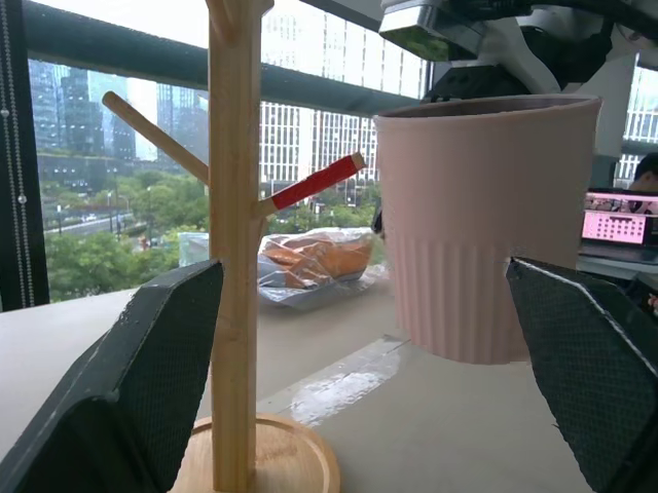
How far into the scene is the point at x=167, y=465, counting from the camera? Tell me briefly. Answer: Somewhere near 68 mm.
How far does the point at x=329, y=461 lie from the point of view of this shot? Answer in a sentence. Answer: That's 273 mm.
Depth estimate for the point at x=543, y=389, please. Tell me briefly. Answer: Depth: 86 mm.
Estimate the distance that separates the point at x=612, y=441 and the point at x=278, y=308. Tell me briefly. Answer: Looks like 560 mm.
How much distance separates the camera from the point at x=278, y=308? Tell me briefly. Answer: About 607 mm.
